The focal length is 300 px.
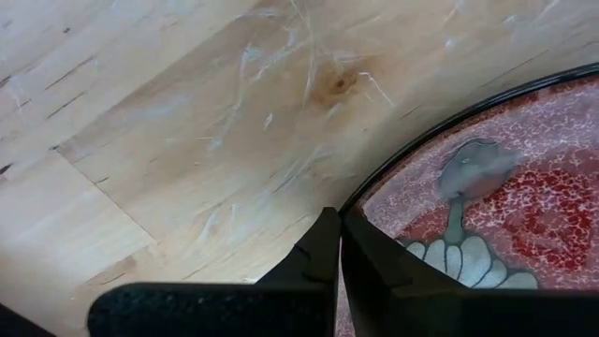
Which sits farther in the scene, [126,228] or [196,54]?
[126,228]

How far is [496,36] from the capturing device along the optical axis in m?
0.083

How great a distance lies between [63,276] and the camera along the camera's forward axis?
11.4 cm

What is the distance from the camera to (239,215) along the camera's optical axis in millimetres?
106

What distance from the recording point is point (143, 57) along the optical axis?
81mm

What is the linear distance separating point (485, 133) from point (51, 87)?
128mm

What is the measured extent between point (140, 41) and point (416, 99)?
78mm

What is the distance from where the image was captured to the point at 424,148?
9.7 centimetres

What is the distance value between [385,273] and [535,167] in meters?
0.075

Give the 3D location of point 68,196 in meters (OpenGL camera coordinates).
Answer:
(-0.077, -0.008, -0.099)

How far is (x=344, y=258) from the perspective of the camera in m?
0.089

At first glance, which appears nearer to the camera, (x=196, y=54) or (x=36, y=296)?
(x=196, y=54)

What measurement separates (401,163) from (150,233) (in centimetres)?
9.1

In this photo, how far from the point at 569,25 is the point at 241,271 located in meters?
0.129

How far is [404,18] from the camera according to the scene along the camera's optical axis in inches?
3.13

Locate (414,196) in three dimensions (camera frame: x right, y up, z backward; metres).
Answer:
(0.038, -0.009, -0.104)

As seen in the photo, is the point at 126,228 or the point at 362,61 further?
the point at 126,228

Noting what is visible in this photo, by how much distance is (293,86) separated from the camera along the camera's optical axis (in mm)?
86

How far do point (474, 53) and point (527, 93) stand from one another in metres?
0.022

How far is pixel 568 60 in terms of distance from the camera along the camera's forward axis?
0.284ft

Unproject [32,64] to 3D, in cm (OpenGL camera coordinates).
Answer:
(-7.2, 2.8, -8.0)
